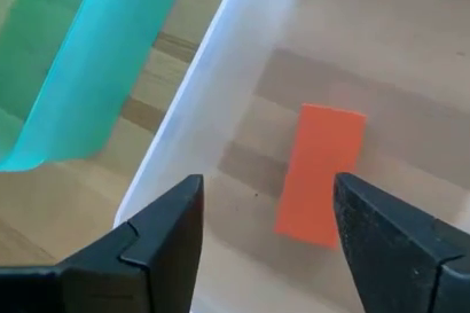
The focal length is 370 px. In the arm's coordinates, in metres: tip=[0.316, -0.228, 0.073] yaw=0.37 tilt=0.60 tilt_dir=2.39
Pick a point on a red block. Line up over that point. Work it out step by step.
Red block: pixel (319, 175)
Where the gripper would land: (300, 189)
Offset right in the picture ≈ 0.009 m
Offset up in the picture ≈ 0.006 m
Picture right, in the arm's axes = (cos(yaw), sin(yaw)) = (cos(0.37), sin(0.37)) = (0.932, 0.362)
Picture up, in the arm's axes = (-sin(yaw), cos(yaw)) = (-0.362, 0.932)
Move = offset right * picture right + offset up * picture up = 0.009 * (0.932, 0.362) + 0.006 * (-0.362, 0.932) = (0.006, 0.009) m
Goal = tip + move = (0.316, -0.228) + (0.006, 0.009) = (0.322, -0.219) m
Length of the move = sqrt(0.006^2 + 0.009^2) = 0.011 m
Lined up already (within 0.02 m)? 0.011 < 0.02, so yes
